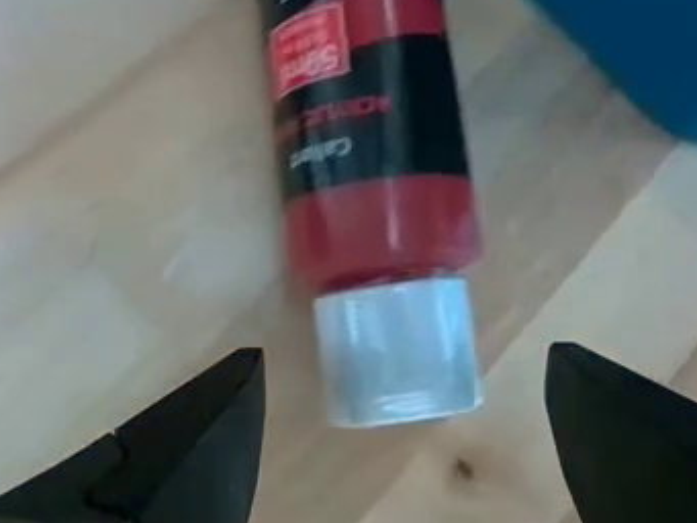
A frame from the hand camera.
The spot at pixel 693,452 appears at a camera distance of 0.069 meters.
Comparing how far the spot at pixel 581,481 and the spot at pixel 76,184 are from the camera, the farther is the spot at pixel 76,184.
The camera sees the red bottle seen at 375,152 at a depth of 0.103 meters.
The spot at pixel 301,72 lies at roughly 0.108 meters from the camera.
The camera sees the spot at pixel 164,262 at a depth of 0.127 meters.
Seen from the camera, the spot at pixel 1,354 lies at a depth of 0.120 meters.
